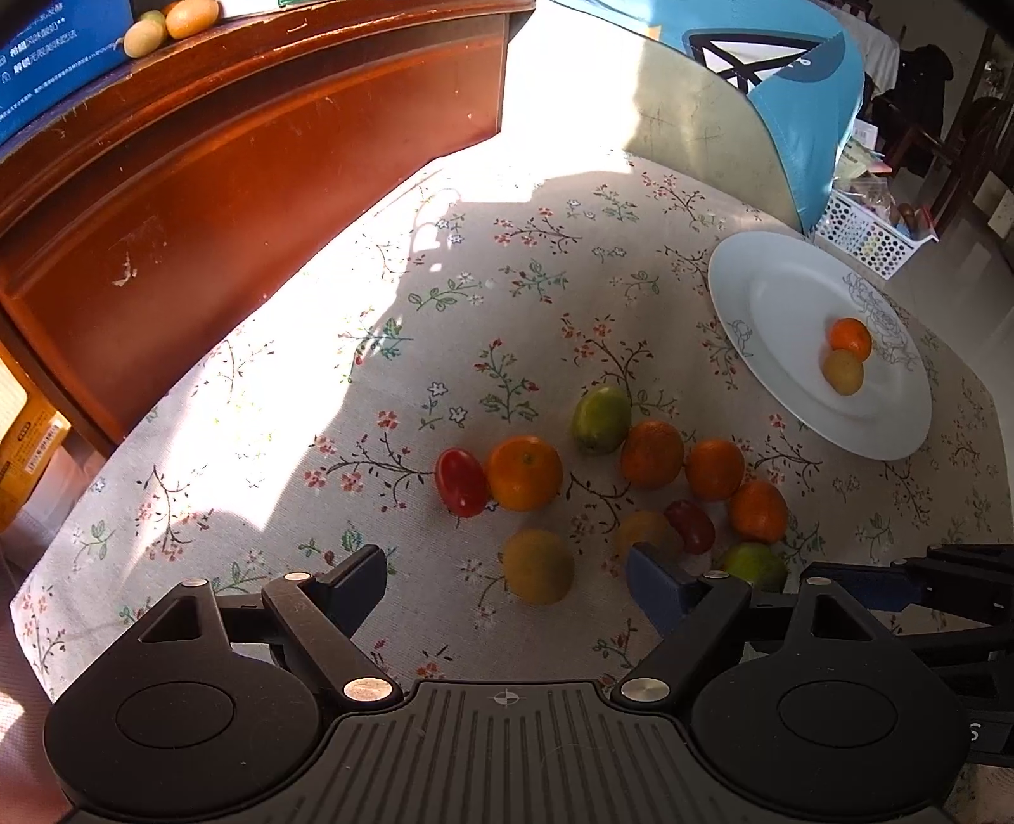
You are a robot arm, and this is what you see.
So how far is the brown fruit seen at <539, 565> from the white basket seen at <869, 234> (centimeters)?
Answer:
131.4 cm.
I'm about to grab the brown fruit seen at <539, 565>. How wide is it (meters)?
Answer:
0.028 m.
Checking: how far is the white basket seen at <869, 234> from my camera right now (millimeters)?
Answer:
888 mm.
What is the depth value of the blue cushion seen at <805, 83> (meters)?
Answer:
0.239 m.
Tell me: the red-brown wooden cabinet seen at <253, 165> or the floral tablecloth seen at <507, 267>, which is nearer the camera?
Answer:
The red-brown wooden cabinet.
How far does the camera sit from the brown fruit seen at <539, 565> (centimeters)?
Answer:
17.4 cm.
